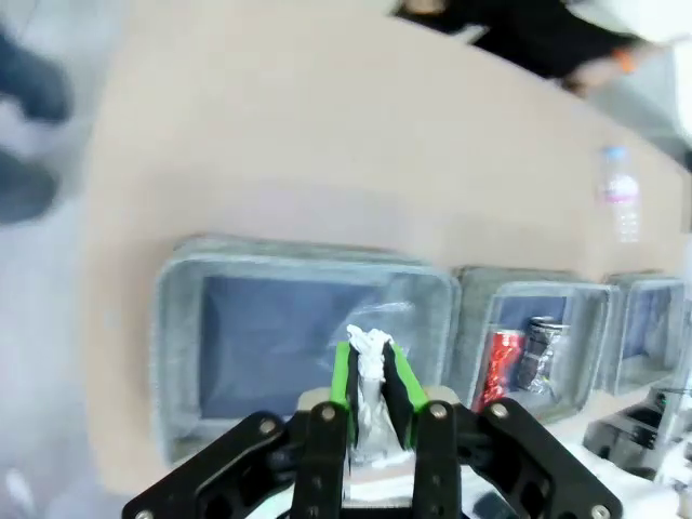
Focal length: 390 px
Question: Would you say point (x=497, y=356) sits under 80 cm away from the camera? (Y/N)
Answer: Y

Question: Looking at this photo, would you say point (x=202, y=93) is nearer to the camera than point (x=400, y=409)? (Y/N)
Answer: N

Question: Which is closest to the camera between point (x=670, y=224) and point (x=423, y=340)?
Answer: point (x=423, y=340)

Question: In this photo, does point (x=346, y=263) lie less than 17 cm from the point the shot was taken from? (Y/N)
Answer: N

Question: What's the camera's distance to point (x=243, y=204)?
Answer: 38.9 cm

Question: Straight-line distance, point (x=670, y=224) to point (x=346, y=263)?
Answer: 85.7 cm

